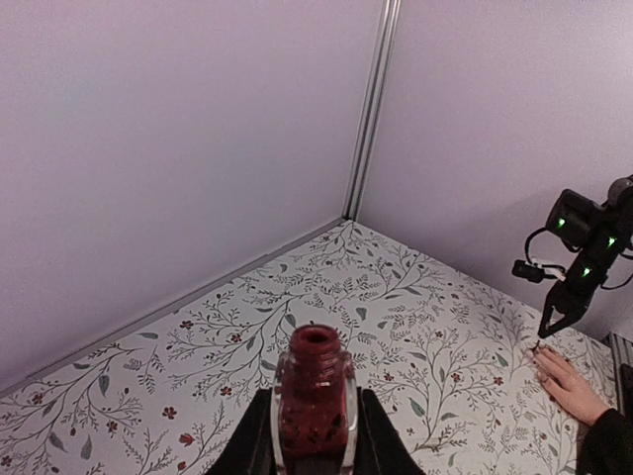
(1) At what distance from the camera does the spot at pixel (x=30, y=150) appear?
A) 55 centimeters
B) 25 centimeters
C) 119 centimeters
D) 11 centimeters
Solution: B)
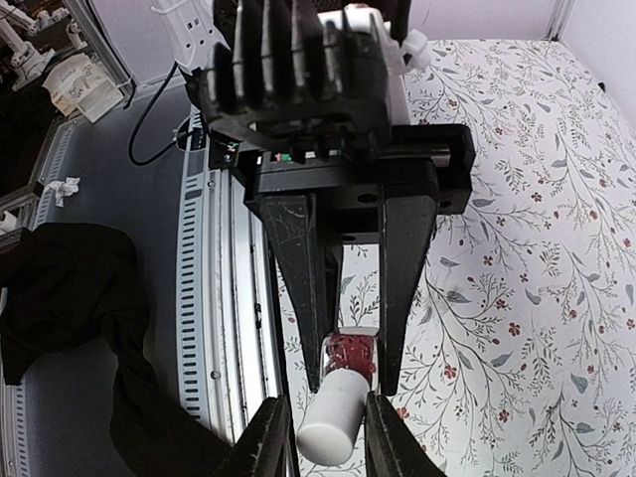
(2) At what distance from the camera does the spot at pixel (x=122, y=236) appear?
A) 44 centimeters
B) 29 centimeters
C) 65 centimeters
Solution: A)
